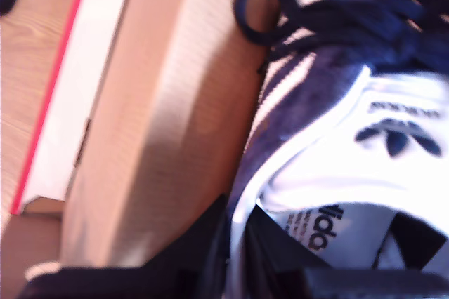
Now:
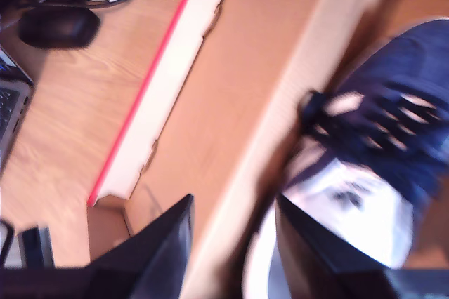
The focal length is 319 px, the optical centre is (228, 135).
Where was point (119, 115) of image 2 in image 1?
[47, 86]
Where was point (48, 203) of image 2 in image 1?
out of view
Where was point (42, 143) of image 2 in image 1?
out of view
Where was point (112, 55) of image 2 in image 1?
[36, 16]
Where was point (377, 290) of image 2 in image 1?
on the gripper
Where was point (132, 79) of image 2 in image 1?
[59, 40]
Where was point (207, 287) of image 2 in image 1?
hidden
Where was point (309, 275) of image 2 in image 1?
on the gripper
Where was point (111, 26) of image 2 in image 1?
out of view
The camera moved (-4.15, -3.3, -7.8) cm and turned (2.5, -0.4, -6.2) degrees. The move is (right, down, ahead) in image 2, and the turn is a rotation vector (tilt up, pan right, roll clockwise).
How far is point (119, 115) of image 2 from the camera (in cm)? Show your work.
In image 1: (47, 86)
Lens distortion: small
Corrected for the turn = (47, 86) rotated by (-2.5, 0.4, 6.2) degrees = (57, 81)
Parallax in x = 57 - 119 = -62 px
Pixels from centre = 57 - 228 = -171 px
Depth = (focal length · move right - pixels from centre · move ahead) / parallax = (319 · (-4.15) - (-171) · (-7.8)) / (-62) = (-1323.85 - 1333.8) / (-62) = -2657.65 / (-62) = 42.9 cm
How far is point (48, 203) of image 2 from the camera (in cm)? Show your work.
In image 1: out of view, so can't triangulate
Estimated depth ≈ 45.0 cm
